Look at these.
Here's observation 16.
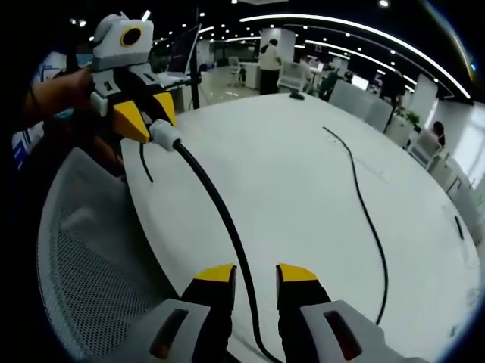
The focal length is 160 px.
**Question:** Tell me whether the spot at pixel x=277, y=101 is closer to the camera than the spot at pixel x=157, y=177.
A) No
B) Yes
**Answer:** A) No

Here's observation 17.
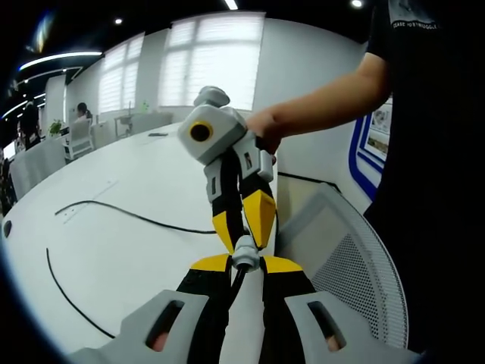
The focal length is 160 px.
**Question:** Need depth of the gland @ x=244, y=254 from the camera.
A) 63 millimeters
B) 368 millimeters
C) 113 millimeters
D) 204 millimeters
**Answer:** C) 113 millimeters

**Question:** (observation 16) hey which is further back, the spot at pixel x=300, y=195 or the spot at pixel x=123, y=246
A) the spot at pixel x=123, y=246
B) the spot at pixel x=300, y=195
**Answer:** B) the spot at pixel x=300, y=195

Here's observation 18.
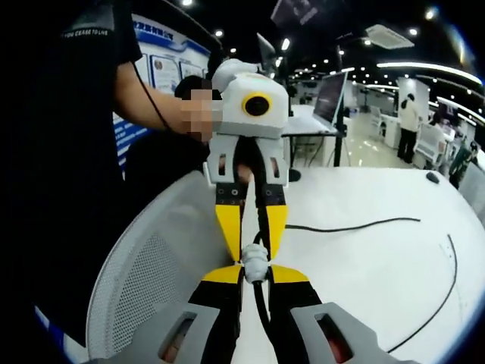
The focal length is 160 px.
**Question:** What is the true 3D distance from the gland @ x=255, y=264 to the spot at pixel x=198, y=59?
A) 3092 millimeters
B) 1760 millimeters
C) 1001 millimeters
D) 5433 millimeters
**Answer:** A) 3092 millimeters

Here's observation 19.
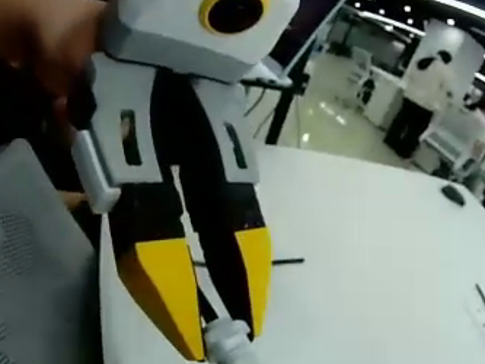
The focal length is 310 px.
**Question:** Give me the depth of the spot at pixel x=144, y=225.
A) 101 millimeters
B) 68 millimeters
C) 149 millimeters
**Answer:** A) 101 millimeters

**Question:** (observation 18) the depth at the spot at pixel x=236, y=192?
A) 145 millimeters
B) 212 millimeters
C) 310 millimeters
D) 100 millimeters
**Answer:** A) 145 millimeters

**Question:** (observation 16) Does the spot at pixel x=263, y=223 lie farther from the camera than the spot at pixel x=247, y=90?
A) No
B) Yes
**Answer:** A) No

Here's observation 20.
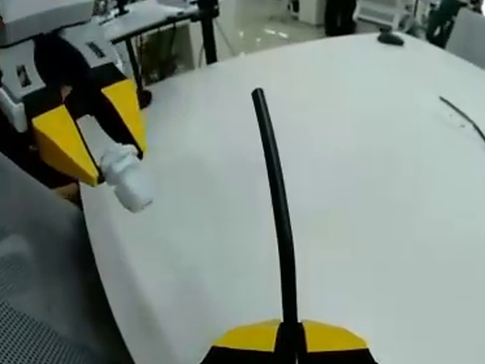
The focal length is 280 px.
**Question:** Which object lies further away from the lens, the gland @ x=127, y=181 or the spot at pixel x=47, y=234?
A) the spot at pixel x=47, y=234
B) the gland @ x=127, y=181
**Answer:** A) the spot at pixel x=47, y=234

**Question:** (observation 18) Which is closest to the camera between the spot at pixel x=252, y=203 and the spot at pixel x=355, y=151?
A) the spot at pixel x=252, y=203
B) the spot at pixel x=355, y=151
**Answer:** A) the spot at pixel x=252, y=203

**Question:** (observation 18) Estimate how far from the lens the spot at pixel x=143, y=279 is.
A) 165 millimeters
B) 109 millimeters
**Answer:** A) 165 millimeters

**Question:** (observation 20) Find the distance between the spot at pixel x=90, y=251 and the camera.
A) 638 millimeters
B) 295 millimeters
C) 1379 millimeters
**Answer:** B) 295 millimeters

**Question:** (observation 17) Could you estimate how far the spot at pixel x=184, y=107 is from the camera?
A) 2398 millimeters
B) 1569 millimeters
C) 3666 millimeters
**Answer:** A) 2398 millimeters

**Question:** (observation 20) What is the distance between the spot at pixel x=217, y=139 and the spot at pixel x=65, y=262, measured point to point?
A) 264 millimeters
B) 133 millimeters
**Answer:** A) 264 millimeters

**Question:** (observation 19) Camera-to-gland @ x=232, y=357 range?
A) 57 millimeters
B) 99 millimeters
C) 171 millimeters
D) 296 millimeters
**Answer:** B) 99 millimeters

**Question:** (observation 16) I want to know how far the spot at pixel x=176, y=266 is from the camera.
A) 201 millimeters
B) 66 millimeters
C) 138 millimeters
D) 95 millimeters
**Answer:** A) 201 millimeters

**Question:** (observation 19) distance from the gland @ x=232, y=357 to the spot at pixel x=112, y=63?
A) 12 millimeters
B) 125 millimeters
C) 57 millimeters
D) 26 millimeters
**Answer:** B) 125 millimeters

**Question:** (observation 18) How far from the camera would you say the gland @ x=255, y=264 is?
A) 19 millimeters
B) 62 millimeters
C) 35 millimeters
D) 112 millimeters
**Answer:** D) 112 millimeters

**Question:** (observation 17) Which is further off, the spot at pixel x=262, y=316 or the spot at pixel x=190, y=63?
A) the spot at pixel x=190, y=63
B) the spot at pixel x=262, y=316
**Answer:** A) the spot at pixel x=190, y=63

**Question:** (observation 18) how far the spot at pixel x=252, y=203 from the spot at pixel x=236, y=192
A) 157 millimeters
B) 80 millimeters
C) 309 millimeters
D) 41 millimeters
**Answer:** C) 309 millimeters

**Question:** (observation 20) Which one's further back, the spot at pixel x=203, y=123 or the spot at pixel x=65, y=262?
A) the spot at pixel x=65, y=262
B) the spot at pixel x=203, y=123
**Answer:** B) the spot at pixel x=203, y=123

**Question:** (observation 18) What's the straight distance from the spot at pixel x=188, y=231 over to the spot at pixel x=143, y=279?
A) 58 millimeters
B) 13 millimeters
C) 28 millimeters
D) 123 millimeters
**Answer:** D) 123 millimeters

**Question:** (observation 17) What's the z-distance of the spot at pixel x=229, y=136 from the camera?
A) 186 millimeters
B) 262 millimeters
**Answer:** A) 186 millimeters

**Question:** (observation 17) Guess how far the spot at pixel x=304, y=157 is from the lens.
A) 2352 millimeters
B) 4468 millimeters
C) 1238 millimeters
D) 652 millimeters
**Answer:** A) 2352 millimeters

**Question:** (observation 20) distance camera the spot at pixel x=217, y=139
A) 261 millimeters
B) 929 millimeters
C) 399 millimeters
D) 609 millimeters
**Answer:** C) 399 millimeters

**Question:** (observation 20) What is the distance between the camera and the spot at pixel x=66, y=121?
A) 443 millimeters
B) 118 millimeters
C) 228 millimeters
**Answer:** B) 118 millimeters

